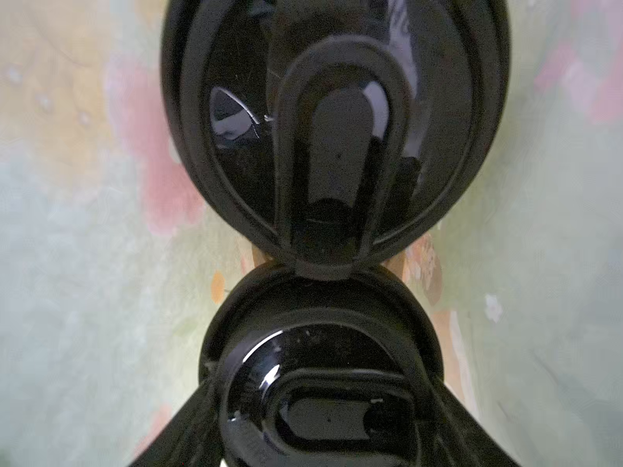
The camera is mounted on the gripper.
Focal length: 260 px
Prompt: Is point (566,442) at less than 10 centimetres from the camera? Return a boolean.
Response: False

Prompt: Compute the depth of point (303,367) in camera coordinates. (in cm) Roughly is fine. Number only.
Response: 8

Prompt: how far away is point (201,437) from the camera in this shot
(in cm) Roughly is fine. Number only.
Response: 6

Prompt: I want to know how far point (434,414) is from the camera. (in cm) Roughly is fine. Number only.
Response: 7

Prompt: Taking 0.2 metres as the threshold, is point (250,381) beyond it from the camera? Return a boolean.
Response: False

